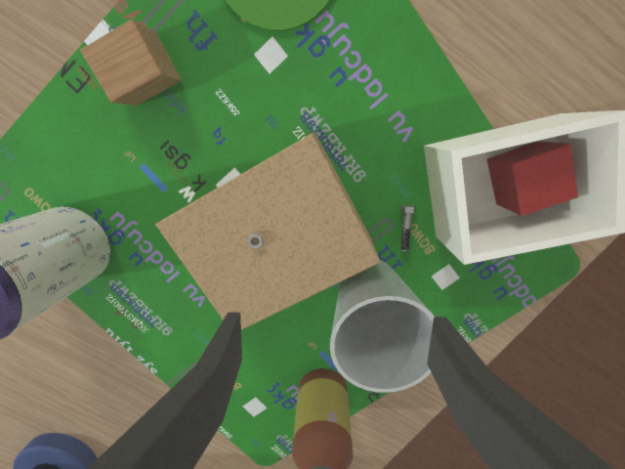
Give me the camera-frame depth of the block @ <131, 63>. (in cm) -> Maybe 24.5 cm.
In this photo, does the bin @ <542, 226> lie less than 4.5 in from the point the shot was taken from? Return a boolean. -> False
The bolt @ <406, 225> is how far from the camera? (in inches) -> 11.9 in, roughly.
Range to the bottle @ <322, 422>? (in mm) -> 297 mm, roughly.
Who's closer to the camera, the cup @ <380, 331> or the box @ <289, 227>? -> Looks like the box.
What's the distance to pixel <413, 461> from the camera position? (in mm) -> About 1515 mm from the camera.
